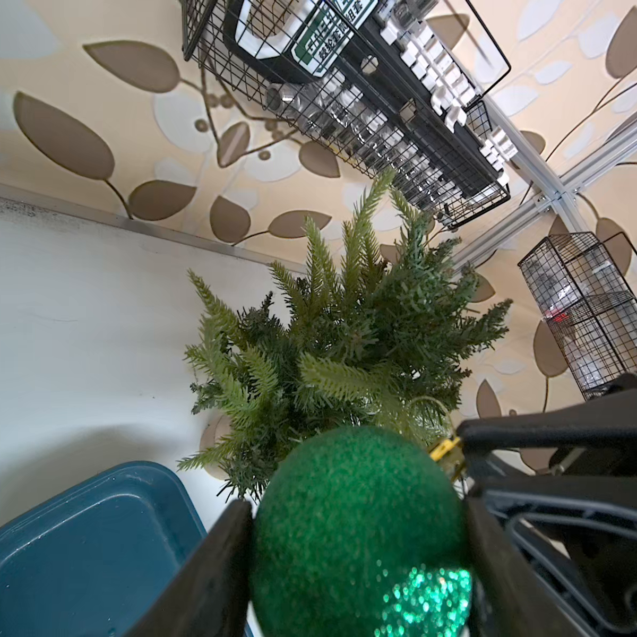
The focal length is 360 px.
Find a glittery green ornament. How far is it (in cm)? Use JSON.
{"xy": [355, 524], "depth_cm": 7.2}
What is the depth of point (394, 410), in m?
0.207
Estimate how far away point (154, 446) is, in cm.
41.7
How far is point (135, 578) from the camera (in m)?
0.353
